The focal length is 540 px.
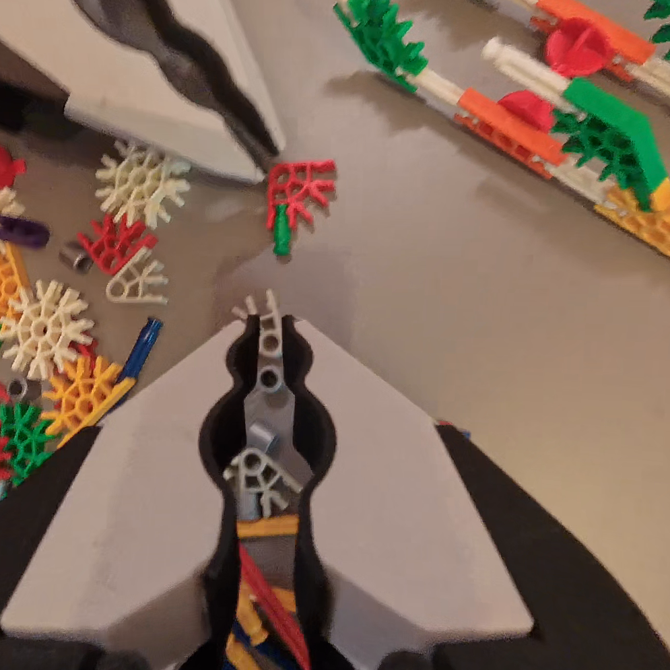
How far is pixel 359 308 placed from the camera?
194 mm

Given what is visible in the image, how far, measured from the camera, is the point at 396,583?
68 millimetres

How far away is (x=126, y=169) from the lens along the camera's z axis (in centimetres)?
20.9

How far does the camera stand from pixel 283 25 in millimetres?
214

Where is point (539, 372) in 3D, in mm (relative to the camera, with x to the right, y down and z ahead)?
(64, 13, 184)

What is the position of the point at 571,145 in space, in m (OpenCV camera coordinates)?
(0.065, -0.053, 0.169)

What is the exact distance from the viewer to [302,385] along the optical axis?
10.4 cm

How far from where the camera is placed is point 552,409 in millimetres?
182

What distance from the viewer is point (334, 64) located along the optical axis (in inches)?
8.24

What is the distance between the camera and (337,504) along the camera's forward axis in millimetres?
79

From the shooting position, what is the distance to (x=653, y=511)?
0.174 metres

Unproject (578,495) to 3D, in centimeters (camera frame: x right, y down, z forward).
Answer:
(7.4, 5.1, 17.7)
